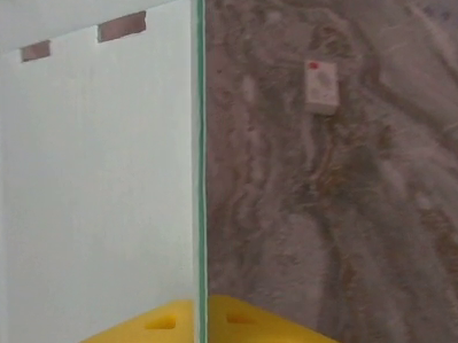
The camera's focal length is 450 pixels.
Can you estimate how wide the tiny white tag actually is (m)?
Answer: approximately 0.031 meters
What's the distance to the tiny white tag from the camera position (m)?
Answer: approximately 0.429 meters
